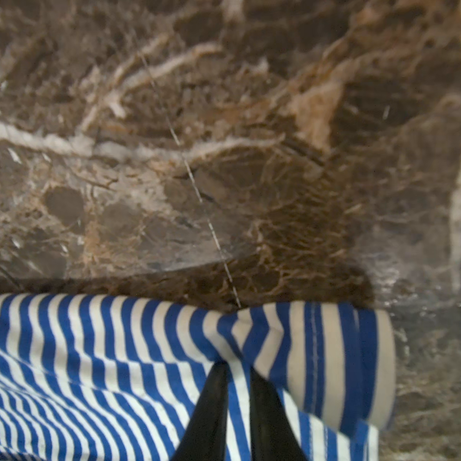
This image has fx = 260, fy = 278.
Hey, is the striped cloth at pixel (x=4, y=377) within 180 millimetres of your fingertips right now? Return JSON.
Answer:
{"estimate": true}
